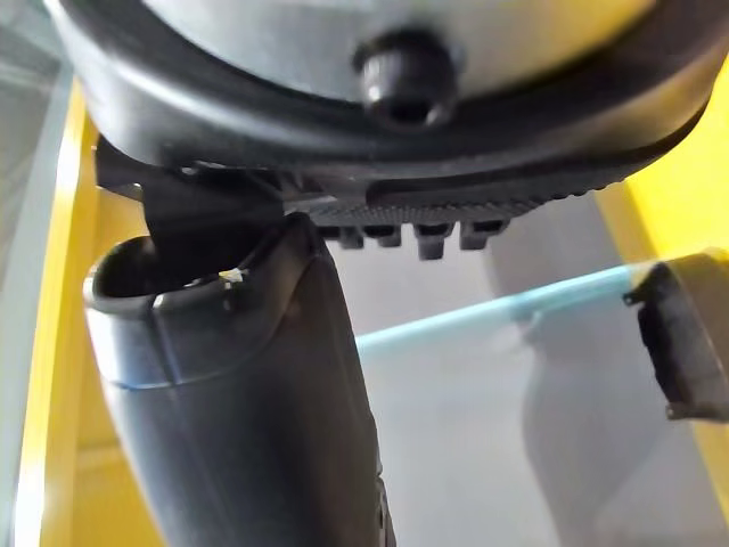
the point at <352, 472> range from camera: 7.6 cm
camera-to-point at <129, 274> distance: 6.7 cm
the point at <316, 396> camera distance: 6.5 cm
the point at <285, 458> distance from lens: 6.1 cm
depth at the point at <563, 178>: 7.1 cm
